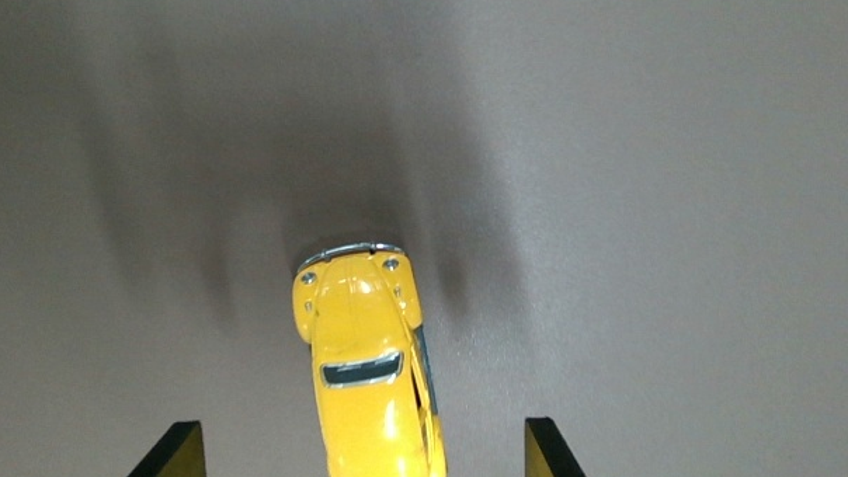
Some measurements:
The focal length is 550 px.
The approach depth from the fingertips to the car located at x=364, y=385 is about thirteen millimetres.
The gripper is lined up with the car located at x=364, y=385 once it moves one millimetre left and seven millimetres up.
